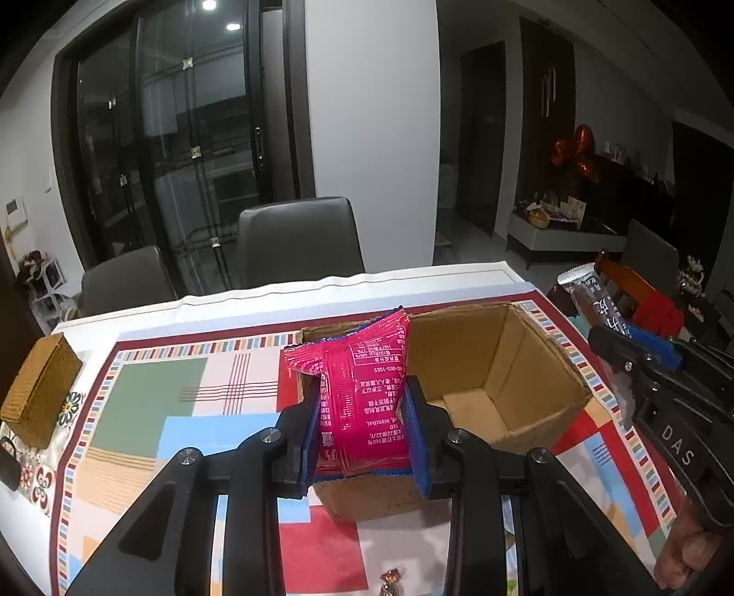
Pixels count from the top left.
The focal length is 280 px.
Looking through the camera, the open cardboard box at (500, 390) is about 32 cm away.
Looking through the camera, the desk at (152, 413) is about 33 cm away.
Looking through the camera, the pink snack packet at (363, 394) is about 10 cm away.
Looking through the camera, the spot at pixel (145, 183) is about 105 cm away.
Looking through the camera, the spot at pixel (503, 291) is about 57 cm away.
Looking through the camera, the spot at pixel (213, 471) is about 6 cm away.
